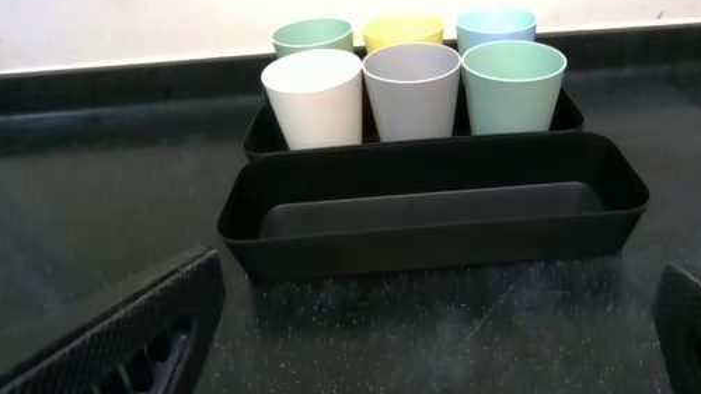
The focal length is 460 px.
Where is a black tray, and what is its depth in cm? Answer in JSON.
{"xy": [473, 199], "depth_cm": 35.5}
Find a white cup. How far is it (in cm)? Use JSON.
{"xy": [307, 94], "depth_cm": 33.6}
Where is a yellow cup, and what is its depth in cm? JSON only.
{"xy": [407, 28], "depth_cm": 47.5}
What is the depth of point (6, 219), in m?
0.37
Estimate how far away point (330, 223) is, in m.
0.34
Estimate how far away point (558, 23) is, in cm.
53.2
